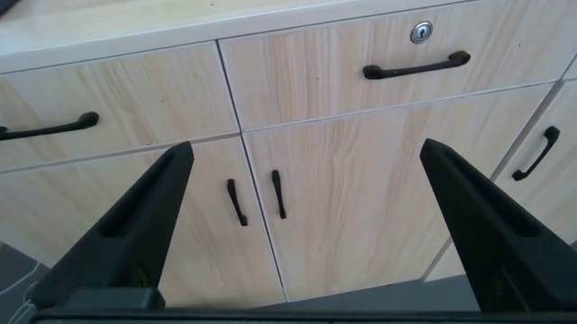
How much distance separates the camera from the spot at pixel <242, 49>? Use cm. Depth: 30.5 centimeters.
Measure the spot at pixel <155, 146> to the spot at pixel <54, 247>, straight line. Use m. Close to 0.344 meters.
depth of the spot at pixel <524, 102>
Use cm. About 47.5 centimeters from the camera.
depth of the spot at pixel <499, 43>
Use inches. Depth: 14.7 inches.
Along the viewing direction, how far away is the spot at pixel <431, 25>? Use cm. Looks like 33.0 centimeters.
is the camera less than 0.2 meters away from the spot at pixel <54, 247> No
